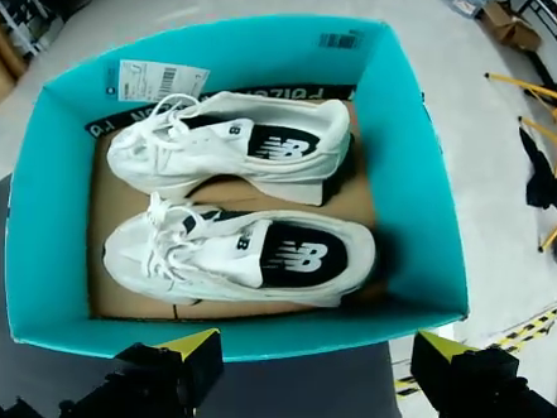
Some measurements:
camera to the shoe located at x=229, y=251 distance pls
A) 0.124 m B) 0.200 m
B
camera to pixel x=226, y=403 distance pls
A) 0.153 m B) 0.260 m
B
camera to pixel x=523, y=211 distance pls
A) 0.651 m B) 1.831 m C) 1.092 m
C
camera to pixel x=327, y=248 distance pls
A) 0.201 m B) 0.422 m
A
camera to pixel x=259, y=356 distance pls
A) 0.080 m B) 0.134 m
B
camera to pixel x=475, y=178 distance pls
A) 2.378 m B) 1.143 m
B
